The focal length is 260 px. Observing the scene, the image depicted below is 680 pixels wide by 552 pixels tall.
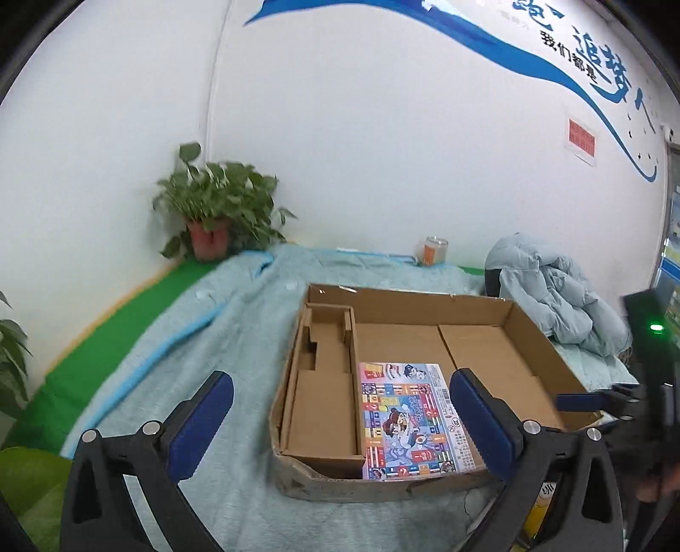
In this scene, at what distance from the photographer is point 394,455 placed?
10.56 inches

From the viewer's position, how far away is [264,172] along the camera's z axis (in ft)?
3.187

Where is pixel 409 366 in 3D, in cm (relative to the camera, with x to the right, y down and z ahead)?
(11.5, 11.9, 41.2)

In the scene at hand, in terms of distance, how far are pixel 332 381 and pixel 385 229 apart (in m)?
0.839

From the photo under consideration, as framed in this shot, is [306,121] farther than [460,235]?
No

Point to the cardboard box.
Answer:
(548, 340)

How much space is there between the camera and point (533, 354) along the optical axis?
0.459 metres

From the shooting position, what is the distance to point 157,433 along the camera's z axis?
0.196 feet

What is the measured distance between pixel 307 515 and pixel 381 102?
48.20 inches

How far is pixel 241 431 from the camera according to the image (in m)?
0.316

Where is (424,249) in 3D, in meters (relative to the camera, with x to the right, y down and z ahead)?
(0.346, -0.183, 1.024)

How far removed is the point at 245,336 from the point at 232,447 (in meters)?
0.257

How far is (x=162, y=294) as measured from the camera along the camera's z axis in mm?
699

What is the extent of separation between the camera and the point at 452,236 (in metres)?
1.077

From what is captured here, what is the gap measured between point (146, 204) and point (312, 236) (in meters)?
0.686

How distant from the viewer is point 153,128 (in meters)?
0.590

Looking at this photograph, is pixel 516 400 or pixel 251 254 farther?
pixel 251 254

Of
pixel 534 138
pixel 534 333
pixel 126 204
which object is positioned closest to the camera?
pixel 534 333
